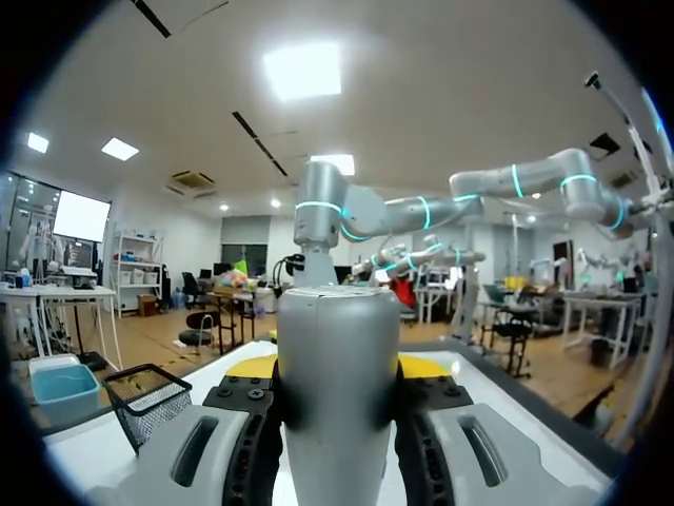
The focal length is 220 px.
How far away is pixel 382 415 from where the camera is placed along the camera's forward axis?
0.239ft

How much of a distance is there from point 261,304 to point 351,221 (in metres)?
5.178

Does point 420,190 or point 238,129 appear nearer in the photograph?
point 238,129

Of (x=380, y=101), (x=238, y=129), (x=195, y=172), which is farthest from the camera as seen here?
(x=195, y=172)

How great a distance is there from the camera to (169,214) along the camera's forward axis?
3868mm

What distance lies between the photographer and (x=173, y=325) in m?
2.768

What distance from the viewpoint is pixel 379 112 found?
195.5cm

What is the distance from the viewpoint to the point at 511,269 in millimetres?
3895

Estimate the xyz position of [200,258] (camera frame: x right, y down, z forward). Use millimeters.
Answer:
(-3562, -58, 4812)

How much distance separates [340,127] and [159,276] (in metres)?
4.458

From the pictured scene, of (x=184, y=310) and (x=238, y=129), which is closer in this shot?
(x=238, y=129)

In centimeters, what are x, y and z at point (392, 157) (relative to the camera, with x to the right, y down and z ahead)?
(70.7, -146.3, 286.4)

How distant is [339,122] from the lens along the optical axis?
7.147ft

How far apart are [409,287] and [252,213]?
4.008 meters

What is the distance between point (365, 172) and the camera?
3.378m

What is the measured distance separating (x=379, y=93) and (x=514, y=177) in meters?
1.823

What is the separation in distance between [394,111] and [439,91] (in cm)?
56.2

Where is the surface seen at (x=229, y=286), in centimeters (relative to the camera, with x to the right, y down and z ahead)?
(-113.8, 25.2, 203.4)

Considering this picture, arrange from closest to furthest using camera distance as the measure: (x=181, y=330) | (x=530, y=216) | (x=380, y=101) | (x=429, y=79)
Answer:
(x=429, y=79), (x=380, y=101), (x=181, y=330), (x=530, y=216)

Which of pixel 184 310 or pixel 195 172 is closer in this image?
pixel 195 172

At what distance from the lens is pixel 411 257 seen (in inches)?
59.87

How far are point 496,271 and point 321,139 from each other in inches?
195.79

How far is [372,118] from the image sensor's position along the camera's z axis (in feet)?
6.811
